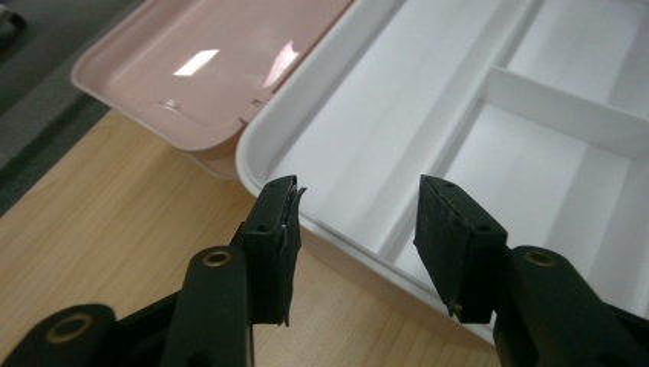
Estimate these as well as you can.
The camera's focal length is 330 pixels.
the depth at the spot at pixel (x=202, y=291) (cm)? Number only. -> 5.8
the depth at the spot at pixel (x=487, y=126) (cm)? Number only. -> 23.5
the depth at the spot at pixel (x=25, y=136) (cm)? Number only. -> 113.3
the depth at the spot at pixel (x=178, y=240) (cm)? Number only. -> 27.4
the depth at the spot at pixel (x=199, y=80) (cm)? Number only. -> 23.3
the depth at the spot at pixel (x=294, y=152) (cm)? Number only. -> 21.7
